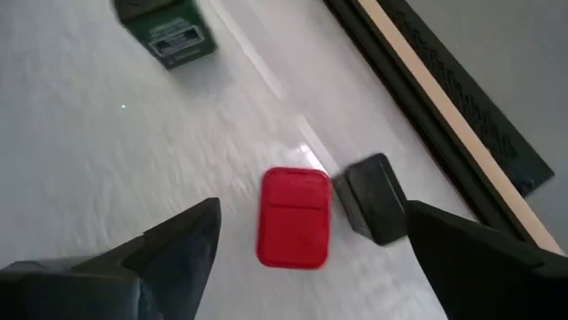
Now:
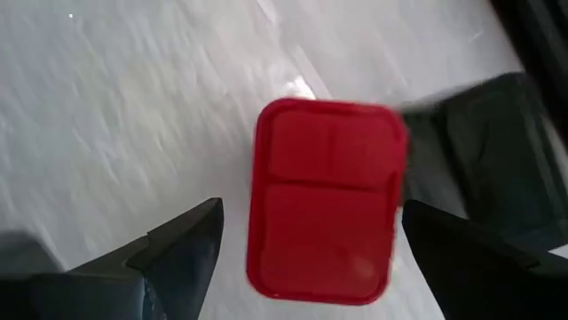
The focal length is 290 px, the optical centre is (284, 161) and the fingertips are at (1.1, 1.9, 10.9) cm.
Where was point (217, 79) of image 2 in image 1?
[238, 156]
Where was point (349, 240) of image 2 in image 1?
[307, 234]
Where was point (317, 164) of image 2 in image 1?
[290, 197]
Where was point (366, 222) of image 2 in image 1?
[315, 225]
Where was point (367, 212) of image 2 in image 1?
[316, 220]
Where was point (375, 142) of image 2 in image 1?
[317, 186]
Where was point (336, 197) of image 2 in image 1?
[300, 213]
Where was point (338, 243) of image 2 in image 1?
[302, 236]
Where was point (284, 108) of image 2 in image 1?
[275, 172]
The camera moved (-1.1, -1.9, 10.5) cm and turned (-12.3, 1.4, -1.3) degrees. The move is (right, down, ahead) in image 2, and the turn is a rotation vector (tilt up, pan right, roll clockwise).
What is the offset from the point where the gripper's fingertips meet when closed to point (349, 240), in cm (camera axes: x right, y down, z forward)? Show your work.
Match in image 1: (307, 234)
Lens distortion: small
With the camera's turn undone = (307, 234) rotated by (12.3, -1.4, 1.3) degrees = (298, 171)
Parallax in y = 171 − 240 = -69 px
Pixels from centre = 171 − 161 = 10 px
Depth = (focal length × move down − pixels from centre × move ahead) / parallax = (290 × (-1.9) − 10 × 10.5) / (-69) = (-551 − 105) / (-69) = -656 / (-69) = 9.5 cm
Right of the camera = (x − centre x) × depth / focal length = (349 − 284) × 9.5 / 290 = 2.1 cm
Down from the camera = (y − centre y) × depth / focal length = (240 − 161) × 9.5 / 290 = 2.6 cm
From the fingertips = (right, down, depth) − fingertips = (2.1, 2.6, 9.5) − (1.1, 1.9, 10.9) = (1.0, 0.7, -1.4) cm
Between the fingers? yes
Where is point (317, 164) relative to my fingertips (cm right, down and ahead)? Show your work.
Match in image 1: (290, 197)
Lens distortion: small
With the camera's turn undone = (290, 197) rotated by (12.3, -1.4, 1.3) degrees = (283, 135)
Parallax in x = 283 − 317 = -34 px
Pixels from centre = 283 − 284 = -1 px
Depth = (focal length × move right − pixels from centre × move ahead) / parallax = (290 × (-1.1) − (-1) × 10.5) / (-34) = (-319 − (-10.5)) / (-34) = -308.5 / (-34) = 9.1 cm
Right of the camera = (x − centre x) × depth / focal length = (317 − 284) × 9.1 / 290 = 1.0 cm
Down from the camera = (y − centre y) × depth / focal length = (164 − 161) × 9.1 / 290 = 0.1 cm
From the fingertips = (right, down, depth) − fingertips = (1.0, 0.1, 9.1) − (1.1, 1.9, 10.9) = (-0.1, -1.8, -1.8) cm
Between the fingers? no
